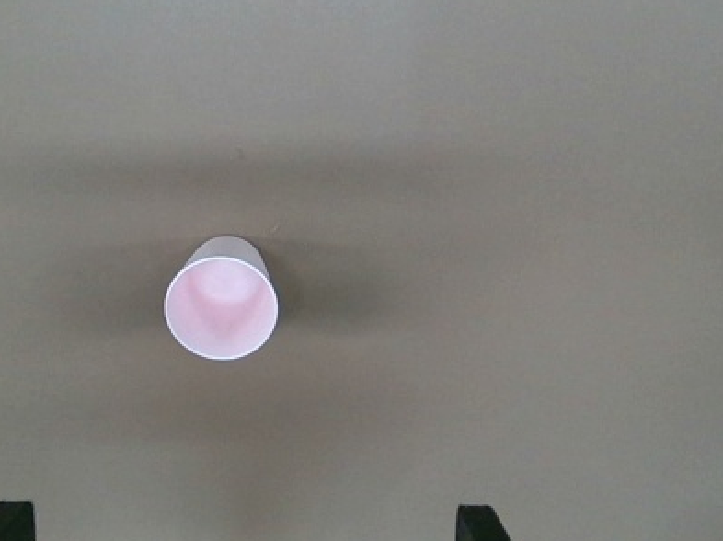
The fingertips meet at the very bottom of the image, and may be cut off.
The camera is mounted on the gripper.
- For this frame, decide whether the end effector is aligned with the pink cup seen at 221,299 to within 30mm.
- no
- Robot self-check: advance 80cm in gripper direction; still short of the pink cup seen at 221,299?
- no
